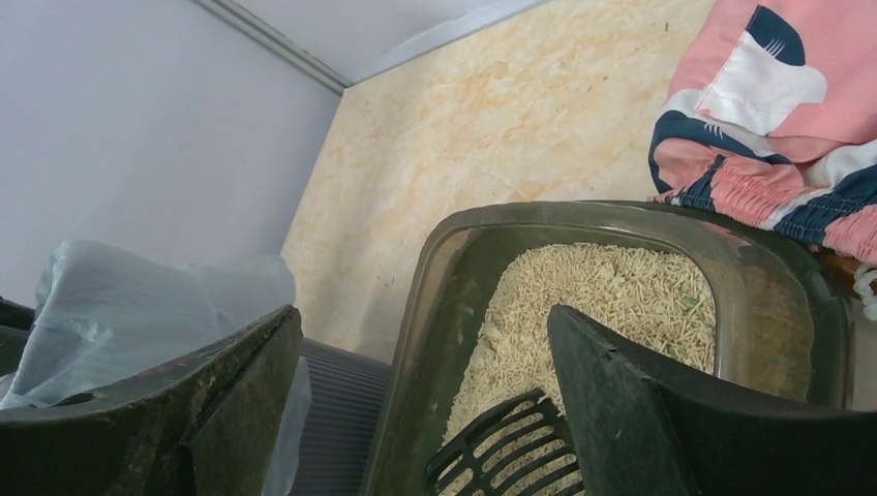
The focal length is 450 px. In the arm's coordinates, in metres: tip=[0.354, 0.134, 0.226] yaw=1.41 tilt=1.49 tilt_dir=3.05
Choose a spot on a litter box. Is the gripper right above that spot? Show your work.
Litter box: at (784, 326)
Spot straight below the gripper: (671, 420)
Error right in the image ~ 0.081 m
Error up in the image ~ 0.011 m
Image right, in the arm's axes = (cos(yaw), sin(yaw)) = (cos(1.41), sin(1.41)) = (0.160, 0.987)
Image up, in the arm's axes = (-sin(yaw), cos(yaw)) = (-0.987, 0.160)
Move = error right * image right + error up * image up = 0.081 * (0.160, 0.987) + 0.011 * (-0.987, 0.160) = (0.002, 0.082) m
Target = tip + move = (0.354, 0.134) + (0.002, 0.082) = (0.356, 0.216) m
Length of the move = sqrt(0.002**2 + 0.082**2) = 0.082 m
Lined up (within 0.02 m)? 0.082 >= 0.02, so no
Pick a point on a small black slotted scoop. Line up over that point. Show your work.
Small black slotted scoop: at (524, 413)
Spot straight below the gripper: (671, 420)
Error right in the image ~ -0.083 m
Error up in the image ~ 0.013 m
Image right, in the arm's axes = (cos(yaw), sin(yaw)) = (cos(1.41), sin(1.41)) = (0.160, 0.987)
Image up, in the arm's axes = (-sin(yaw), cos(yaw)) = (-0.987, 0.160)
Move = error right * image right + error up * image up = -0.083 * (0.160, 0.987) + 0.013 * (-0.987, 0.160) = (-0.026, -0.080) m
Target = tip + move = (0.354, 0.134) + (-0.026, -0.080) = (0.328, 0.054) m
Length of the move = sqrt((-0.026)**2 + (-0.080)**2) = 0.084 m
Lined up already (within 0.02 m)? 0.084 >= 0.02, so no
